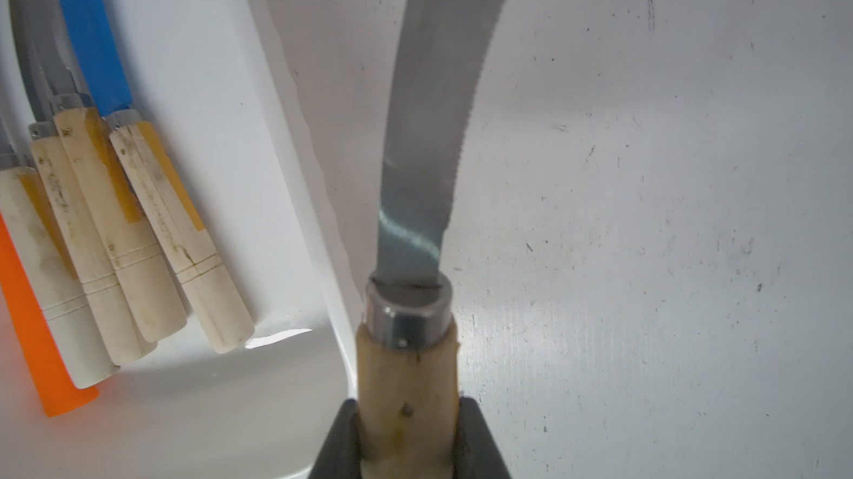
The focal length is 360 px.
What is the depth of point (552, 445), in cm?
22.4
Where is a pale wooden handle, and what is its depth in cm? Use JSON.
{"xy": [203, 275], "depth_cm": 20.2}
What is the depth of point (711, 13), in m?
0.180
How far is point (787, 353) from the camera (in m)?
0.202
